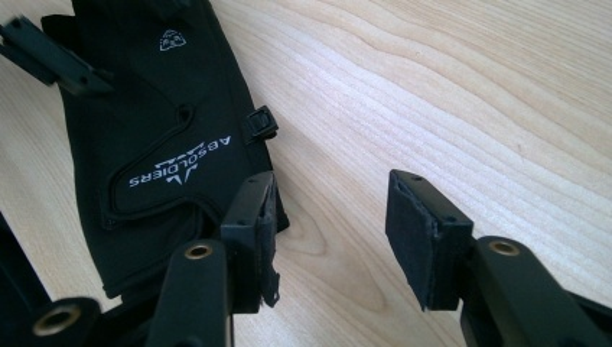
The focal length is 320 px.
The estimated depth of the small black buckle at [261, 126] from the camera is 0.151 meters.
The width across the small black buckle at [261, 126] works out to 0.014 meters.
